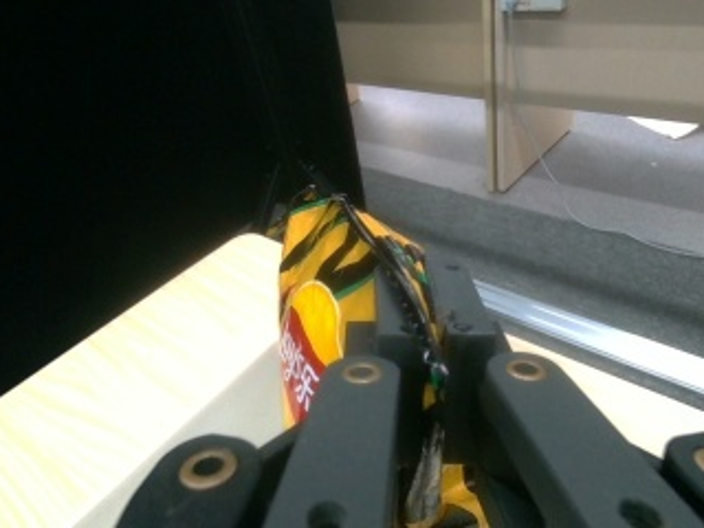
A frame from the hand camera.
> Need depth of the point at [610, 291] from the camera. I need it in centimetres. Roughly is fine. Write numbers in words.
one hundred twenty centimetres
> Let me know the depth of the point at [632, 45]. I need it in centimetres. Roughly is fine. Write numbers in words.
one hundred fourteen centimetres
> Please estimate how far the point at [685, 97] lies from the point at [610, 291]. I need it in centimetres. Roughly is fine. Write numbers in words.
fifty-one centimetres
